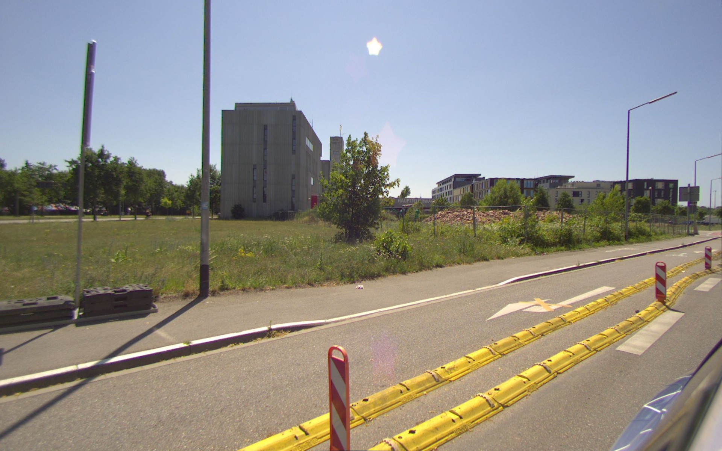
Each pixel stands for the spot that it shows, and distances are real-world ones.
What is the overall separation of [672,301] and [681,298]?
0.42m

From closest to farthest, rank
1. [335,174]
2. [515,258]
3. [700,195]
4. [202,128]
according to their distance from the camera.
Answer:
[202,128], [515,258], [335,174], [700,195]

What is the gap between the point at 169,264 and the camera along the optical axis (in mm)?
9554

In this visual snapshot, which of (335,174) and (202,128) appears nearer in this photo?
(202,128)

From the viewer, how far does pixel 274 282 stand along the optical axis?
7607 millimetres

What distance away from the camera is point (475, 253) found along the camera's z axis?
41.1ft

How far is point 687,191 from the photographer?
38.3m

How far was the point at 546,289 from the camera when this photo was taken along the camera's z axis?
26.2 feet

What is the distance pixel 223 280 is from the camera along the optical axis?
276 inches

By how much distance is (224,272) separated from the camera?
313 inches

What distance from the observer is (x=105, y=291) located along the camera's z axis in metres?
5.07

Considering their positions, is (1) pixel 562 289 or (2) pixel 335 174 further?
(2) pixel 335 174

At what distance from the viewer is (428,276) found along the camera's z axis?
9.44m

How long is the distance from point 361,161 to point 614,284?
37.5 ft

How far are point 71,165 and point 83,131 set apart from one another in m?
59.8

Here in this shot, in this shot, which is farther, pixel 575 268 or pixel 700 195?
pixel 700 195

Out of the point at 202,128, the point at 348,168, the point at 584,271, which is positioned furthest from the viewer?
the point at 348,168

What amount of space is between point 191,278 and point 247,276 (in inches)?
47.2

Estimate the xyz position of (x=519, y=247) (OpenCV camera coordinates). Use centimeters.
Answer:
(640, 97, 1467)

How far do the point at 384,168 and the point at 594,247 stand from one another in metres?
11.1

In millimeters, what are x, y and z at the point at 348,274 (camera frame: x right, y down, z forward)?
(-187, 1207, 8798)

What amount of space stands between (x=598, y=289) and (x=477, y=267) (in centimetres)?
337

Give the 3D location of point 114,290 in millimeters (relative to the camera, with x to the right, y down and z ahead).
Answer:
(-3348, 921, 5173)
